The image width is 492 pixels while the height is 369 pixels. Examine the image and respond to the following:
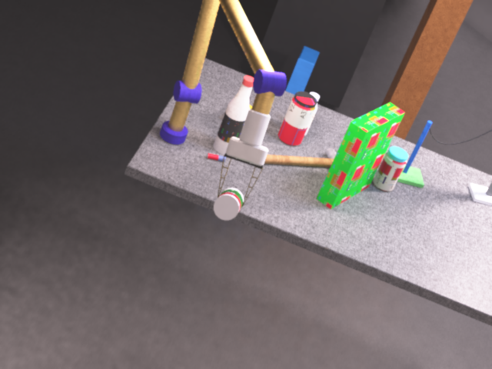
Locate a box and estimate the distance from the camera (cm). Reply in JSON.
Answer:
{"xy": [360, 154], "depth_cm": 275.8}

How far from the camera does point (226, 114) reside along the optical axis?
2830 millimetres

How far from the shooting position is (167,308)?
3558 millimetres

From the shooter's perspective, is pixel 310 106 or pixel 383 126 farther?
pixel 310 106

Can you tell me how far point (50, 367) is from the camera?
125.24 inches

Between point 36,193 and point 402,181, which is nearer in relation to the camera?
point 402,181

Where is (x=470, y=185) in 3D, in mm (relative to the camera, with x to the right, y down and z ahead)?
(674, 3, 3161)

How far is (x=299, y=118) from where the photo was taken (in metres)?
2.973

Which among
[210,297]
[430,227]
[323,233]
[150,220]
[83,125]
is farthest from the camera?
[83,125]

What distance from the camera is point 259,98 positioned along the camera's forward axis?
2.398m

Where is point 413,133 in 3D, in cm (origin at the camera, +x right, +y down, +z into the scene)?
(81.9, -24.9, 512.3)

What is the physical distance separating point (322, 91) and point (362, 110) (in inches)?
9.26

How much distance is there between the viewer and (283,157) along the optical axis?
2920 millimetres

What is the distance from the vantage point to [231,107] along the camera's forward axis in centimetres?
281.0

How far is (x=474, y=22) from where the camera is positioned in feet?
21.181

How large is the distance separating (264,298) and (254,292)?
0.041m

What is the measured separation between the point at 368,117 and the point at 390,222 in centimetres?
31.4

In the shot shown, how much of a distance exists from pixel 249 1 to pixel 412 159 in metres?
2.866
